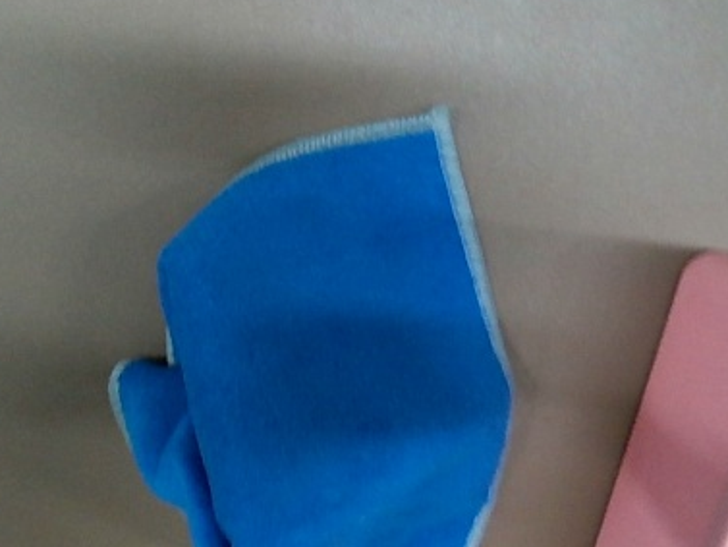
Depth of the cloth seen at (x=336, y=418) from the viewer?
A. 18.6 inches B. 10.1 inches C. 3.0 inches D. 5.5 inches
B
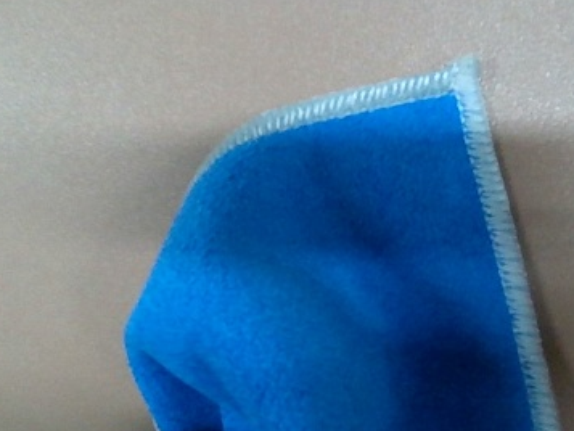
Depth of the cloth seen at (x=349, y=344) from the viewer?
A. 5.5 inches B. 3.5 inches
A
